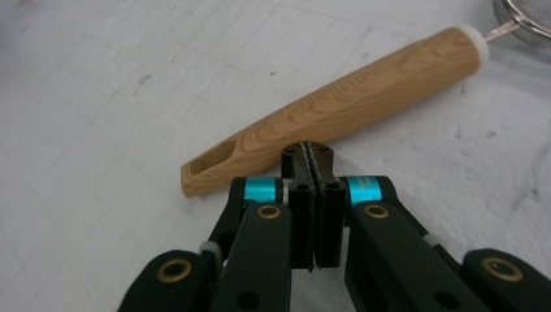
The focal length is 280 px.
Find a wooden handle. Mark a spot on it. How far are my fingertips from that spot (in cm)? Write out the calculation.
Where the fingertips would meet: pixel (297, 172), depth ~ 11.2 cm
Wooden handle: pixel (338, 109), depth ~ 10.5 cm
Forward = object depth - fingertip depth = 10.5 - 11.2 = -0.7 cm
Right of the fingertips ~ 1.5 cm
Down from the fingertips ~ -2.4 cm
Straight-line distance = sqrt(forward**2 + right**2 + down**2) = sqrt((-0.7)**2 + 1.5**2 + (-2.4)**2) = 2.9 cm
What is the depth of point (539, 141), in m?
0.092
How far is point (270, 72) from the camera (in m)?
0.141
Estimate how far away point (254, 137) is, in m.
0.114
